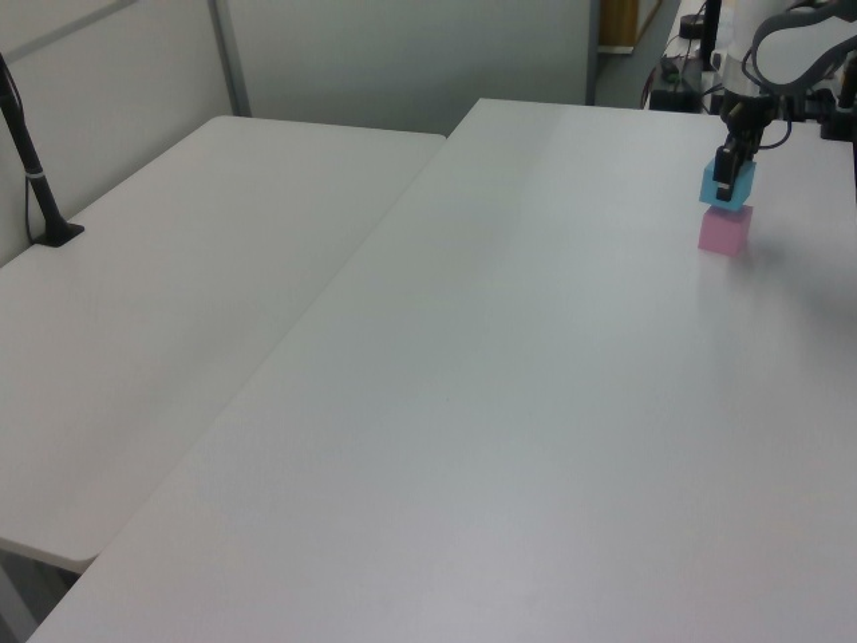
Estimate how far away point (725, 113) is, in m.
1.217
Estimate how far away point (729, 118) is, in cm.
121.2
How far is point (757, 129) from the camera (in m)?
1.202
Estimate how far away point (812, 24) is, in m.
0.980
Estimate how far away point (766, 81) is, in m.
1.044
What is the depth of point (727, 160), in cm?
121.4
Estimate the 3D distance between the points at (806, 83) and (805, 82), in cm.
0.3
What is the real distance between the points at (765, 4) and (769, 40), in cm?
10.1
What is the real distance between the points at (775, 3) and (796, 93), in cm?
13.5
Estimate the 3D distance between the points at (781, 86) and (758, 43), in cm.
6.1
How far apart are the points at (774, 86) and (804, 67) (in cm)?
4.6
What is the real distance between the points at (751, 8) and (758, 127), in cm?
17.8
